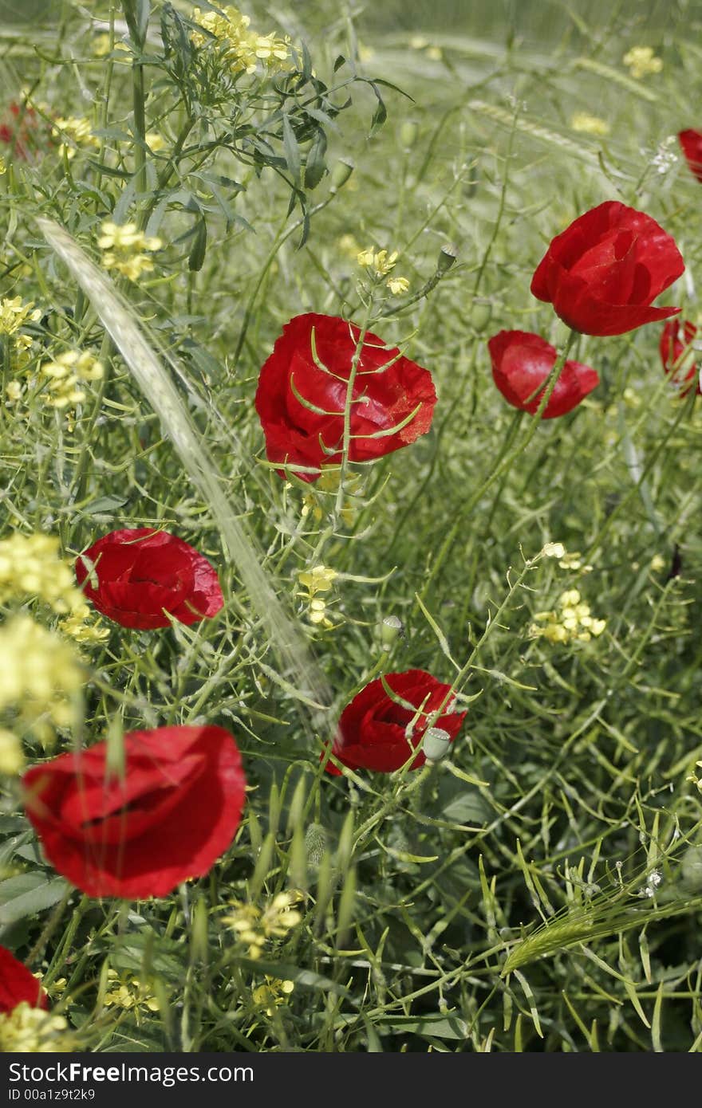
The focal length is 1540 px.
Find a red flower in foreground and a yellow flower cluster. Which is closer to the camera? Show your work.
Red flower in foreground: at (139, 811), depth ≈ 48.3 cm
Yellow flower cluster: at (264, 921), depth ≈ 53.2 cm
Compare the depths: 48.3 < 53.2
Closer: red flower in foreground
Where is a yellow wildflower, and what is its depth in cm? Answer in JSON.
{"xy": [239, 40], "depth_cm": 61.9}
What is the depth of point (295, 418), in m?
0.605
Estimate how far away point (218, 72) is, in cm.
62.7
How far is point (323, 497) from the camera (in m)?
0.635
